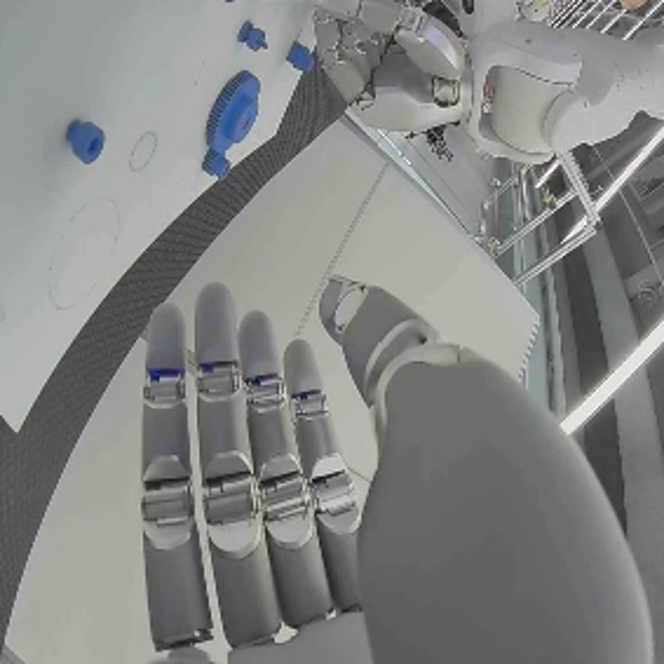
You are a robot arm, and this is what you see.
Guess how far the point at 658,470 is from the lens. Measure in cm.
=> 145.2 cm.
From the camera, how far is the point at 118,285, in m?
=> It's about 0.264 m away.
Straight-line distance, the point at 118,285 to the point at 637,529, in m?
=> About 2.947 m, straight-line.
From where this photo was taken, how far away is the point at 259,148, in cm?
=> 43.2 cm, roughly.
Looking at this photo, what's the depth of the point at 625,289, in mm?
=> Somewhere near 2262 mm.
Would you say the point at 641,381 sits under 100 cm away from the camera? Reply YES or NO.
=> NO
